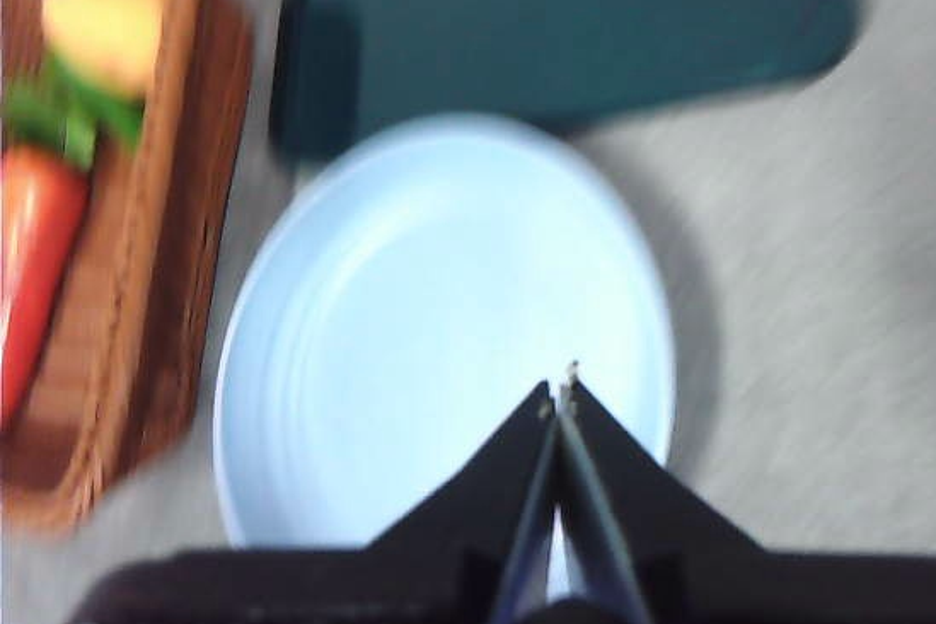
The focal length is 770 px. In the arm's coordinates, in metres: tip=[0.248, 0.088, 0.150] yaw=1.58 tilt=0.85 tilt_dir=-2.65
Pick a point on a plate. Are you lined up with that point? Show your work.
Plate: pixel (461, 258)
Going straight down, the gripper lands at: (769, 491)
Error right in the picture ≈ -0.113 m
Error up in the picture ≈ 0.092 m
Picture right, in the arm's axes = (cos(yaw), sin(yaw)) = (cos(1.58), sin(1.58)) = (-0.009, 1.000)
Picture up, in the arm's axes = (-sin(yaw), cos(yaw)) = (-1.000, -0.009)
Move = error right × picture right + error up × picture up = -0.113 × (-0.009, 1.000) + 0.092 × (-1.000, -0.009) = (-0.091, -0.114) m
Target = tip + move = (0.248, 0.088) + (-0.091, -0.114) = (0.157, -0.026) m
Length of the move = √((-0.091)² + (-0.114)²) = 0.146 m
Lined up (within 0.02 m)? 0.146 ≥ 0.02, so no
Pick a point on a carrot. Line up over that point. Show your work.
Carrot: pixel (43, 190)
Going straight down, the gripper lands at: (769, 491)
Error right in the picture ≈ -0.330 m
Error up in the picture ≈ 0.144 m
Picture right, in the arm's axes = (cos(yaw), sin(yaw)) = (cos(1.58), sin(1.58)) = (-0.009, 1.000)
Picture up, in the arm's axes = (-sin(yaw), cos(yaw)) = (-1.000, -0.009)
Move = error right × picture right + error up × picture up = -0.330 × (-0.009, 1.000) + 0.144 × (-1.000, -0.009) = (-0.141, -0.331) m
Target = tip + move = (0.248, 0.088) + (-0.141, -0.331) = (0.107, -0.243) m
Length of the move = √((-0.141)² + (-0.331)²) = 0.360 m
Lined up before the move (within 0.02 m)? 0.360 ≥ 0.02, so no
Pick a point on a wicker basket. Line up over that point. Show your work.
Wicker basket: pixel (111, 398)
Going straight down, the gripper lands at: (769, 491)
Error right in the picture ≈ -0.236 m
Error up in the picture ≈ 0.035 m
Picture right, in the arm's axes = (cos(yaw), sin(yaw)) = (cos(1.58), sin(1.58)) = (-0.009, 1.000)
Picture up, in the arm's axes = (-sin(yaw), cos(yaw)) = (-1.000, -0.009)
Move = error right × picture right + error up × picture up = -0.236 × (-0.009, 1.000) + 0.035 × (-1.000, -0.009) = (-0.033, -0.236) m
Target = tip + move = (0.248, 0.088) + (-0.033, -0.236) = (0.215, -0.148) m
Length of the move = √((-0.033)² + (-0.236)²) = 0.238 m
Lined up before the move (within 0.02 m)? 0.238 ≥ 0.02, so no
